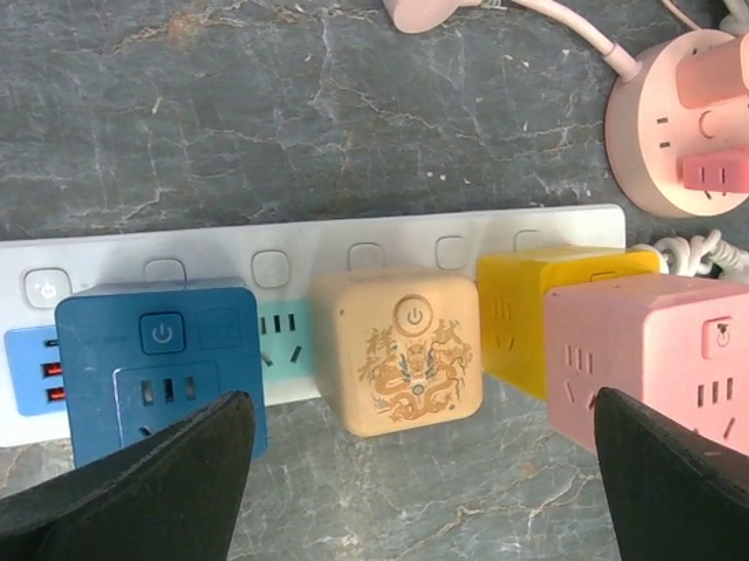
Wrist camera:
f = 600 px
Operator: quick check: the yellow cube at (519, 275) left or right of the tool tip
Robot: right
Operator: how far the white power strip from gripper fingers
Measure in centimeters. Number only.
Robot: 17.3
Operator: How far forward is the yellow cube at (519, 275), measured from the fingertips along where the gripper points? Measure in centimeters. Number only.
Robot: 9.7
